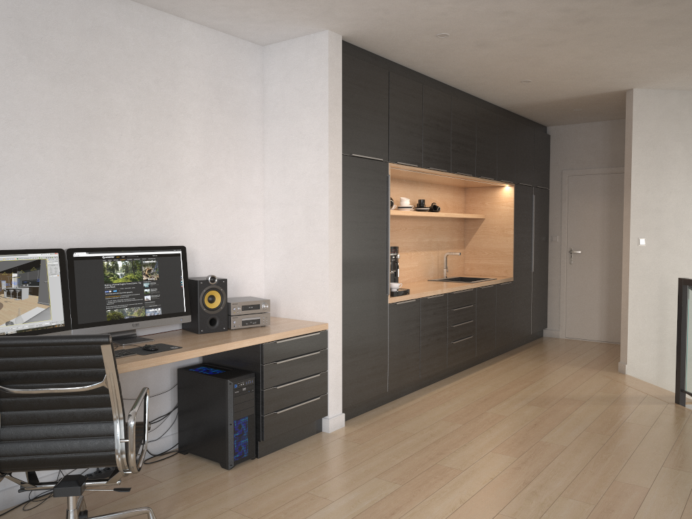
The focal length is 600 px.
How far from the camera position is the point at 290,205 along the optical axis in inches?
166

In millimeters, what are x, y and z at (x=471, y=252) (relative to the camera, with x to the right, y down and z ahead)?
(1470, -83, 7027)

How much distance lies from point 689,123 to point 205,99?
4.55m

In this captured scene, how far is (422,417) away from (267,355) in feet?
4.71

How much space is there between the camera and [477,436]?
4.00 m

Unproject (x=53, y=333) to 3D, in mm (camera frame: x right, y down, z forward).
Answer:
(-1461, 369, 2990)

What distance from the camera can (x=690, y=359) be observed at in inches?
183

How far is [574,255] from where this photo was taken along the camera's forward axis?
24.7 feet

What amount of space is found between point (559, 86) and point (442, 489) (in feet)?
12.9

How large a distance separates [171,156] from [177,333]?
1.09m

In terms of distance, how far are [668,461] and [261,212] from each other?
3.07 metres

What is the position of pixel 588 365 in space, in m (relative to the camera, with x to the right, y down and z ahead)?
(2.47, 1.08, 6.12)

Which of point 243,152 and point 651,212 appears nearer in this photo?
point 243,152

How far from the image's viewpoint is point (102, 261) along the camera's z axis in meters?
3.23

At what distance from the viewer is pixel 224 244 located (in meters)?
4.08

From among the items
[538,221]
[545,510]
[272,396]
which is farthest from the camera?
[538,221]

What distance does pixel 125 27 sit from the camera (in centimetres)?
343

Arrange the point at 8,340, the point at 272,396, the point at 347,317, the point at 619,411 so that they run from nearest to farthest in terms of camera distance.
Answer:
the point at 8,340
the point at 272,396
the point at 347,317
the point at 619,411

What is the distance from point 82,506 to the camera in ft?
9.16

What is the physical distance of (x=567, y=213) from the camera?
7548 mm

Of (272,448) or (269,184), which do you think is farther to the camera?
(269,184)

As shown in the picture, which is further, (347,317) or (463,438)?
(347,317)

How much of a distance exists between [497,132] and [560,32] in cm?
226
